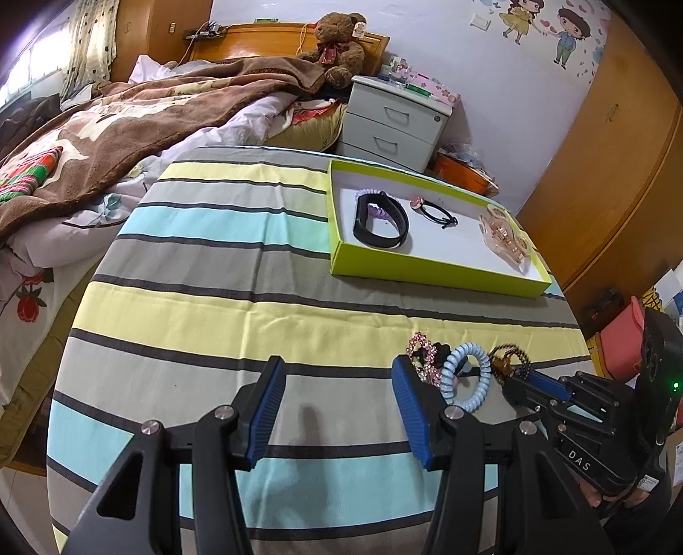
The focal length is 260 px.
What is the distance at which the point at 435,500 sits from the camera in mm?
122

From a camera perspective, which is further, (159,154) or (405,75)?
(405,75)

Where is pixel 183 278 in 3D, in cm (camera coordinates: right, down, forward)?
(-11.9, -1.1, 17.7)

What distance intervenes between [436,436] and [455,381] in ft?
0.417

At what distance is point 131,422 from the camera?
108mm

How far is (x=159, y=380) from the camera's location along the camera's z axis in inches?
5.12

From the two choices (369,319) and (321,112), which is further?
(321,112)

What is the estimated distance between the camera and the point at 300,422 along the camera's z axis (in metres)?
0.141

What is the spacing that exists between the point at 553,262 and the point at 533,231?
1.096 ft

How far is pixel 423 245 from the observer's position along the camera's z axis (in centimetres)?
26.5

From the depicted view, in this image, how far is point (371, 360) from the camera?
0.580 feet

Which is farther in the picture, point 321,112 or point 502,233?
point 321,112

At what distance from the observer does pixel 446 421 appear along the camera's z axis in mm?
72

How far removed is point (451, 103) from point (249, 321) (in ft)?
4.295

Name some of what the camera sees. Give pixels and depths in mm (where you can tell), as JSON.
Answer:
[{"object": "cloth-covered table", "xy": [192, 299], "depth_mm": 169}, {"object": "brown blanket", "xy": [127, 127]}, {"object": "wooden wardrobe", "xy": [605, 170]}, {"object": "white nightstand", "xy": [396, 124], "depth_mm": 854}, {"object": "teddy bear", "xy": [339, 46]}, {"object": "rhinestone clip", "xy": [423, 342], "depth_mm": 182}]

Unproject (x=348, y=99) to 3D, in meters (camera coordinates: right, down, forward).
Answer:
(0.045, -0.833, 0.899)

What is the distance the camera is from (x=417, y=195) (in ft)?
1.048

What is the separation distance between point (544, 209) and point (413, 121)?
0.758 m
